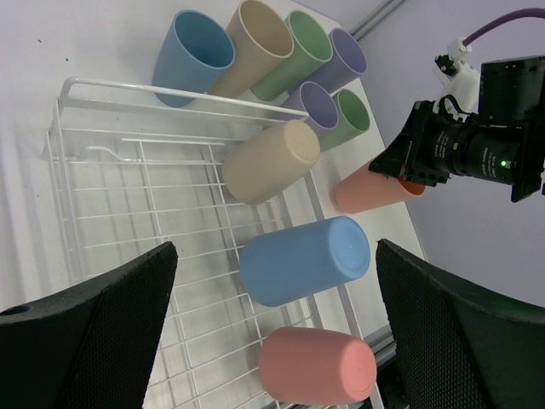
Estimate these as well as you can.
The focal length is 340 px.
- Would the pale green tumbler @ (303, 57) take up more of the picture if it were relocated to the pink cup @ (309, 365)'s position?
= yes
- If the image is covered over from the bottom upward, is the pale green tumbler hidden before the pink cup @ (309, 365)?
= no
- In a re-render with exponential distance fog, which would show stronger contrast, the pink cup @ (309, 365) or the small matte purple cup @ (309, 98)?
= the pink cup
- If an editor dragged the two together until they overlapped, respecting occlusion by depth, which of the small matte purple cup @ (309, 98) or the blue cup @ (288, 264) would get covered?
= the small matte purple cup
